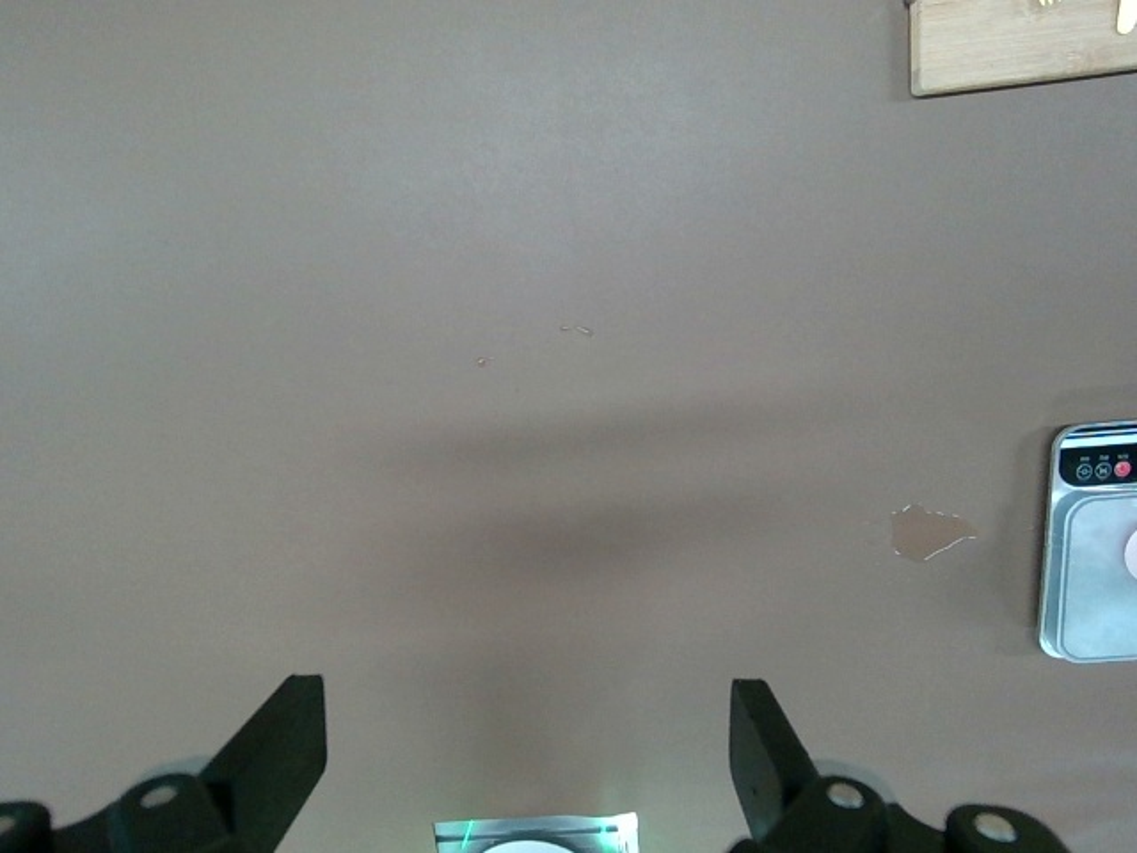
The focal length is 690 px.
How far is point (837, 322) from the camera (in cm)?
53.4
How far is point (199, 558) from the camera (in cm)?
59.8
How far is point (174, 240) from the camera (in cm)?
53.3
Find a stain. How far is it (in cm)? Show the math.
Pixel: (926, 534)
Edge pixels: (892, 533), (977, 533)
Span in pixels = 977 - 892 = 85 px
Real span ~ 7.2 cm
Distance from the camera = focal length * real span / span in pixels = 690 * 7.2 / 85 = 58.4 cm
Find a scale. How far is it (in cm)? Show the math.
Pixel: (1088, 613)
Edge pixels: (1088, 423), (1088, 661)
Span in pixels = 661 - 423 = 238 px
Real span ~ 19.8 cm
Distance from the camera = focal length * real span / span in pixels = 690 * 19.8 / 238 = 57.4 cm
